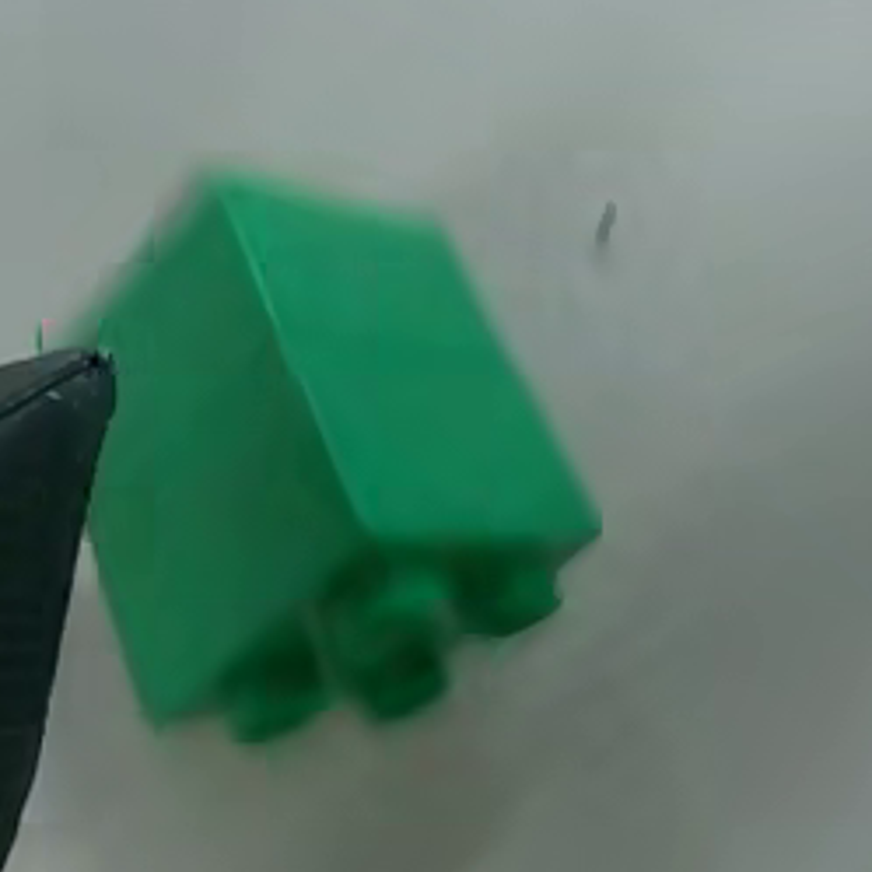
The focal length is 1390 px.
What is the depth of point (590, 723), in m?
0.133
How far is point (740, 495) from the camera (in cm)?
14.1
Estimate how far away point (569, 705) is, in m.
0.134
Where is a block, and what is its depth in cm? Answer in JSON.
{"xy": [337, 460], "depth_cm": 12.2}
